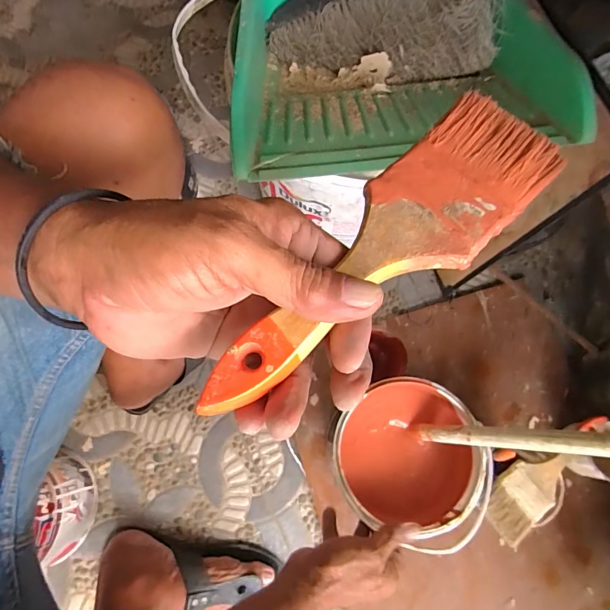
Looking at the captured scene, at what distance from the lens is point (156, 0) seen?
0.921m

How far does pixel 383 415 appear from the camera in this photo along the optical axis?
1.777 ft

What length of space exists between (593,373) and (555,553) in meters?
0.298

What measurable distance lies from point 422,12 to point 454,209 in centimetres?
33.3

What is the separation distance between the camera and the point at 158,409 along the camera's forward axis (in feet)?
2.236

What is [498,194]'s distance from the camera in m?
0.189

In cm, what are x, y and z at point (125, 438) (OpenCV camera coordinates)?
(-30.0, 22.2, 66.8)

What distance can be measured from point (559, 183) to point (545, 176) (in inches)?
13.23

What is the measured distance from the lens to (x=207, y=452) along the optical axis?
666 mm

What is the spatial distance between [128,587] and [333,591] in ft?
0.971

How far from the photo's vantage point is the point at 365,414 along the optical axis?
21.20 inches

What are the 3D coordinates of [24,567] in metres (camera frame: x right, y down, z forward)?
(-0.259, 0.242, 0.369)

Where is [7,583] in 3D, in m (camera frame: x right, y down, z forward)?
(-0.262, 0.245, 0.352)

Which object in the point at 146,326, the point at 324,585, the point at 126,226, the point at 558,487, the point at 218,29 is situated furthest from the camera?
the point at 218,29

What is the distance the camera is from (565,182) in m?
0.456

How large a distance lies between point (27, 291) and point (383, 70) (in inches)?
16.27

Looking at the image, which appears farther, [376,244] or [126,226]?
[376,244]

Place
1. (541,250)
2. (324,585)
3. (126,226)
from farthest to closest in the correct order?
1. (541,250)
2. (324,585)
3. (126,226)

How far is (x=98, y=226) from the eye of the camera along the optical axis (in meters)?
0.157

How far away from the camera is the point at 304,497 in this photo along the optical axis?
64.7cm

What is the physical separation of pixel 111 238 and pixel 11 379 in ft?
0.908

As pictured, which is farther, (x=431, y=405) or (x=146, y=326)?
(x=431, y=405)

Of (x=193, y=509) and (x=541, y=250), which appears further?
(x=541, y=250)
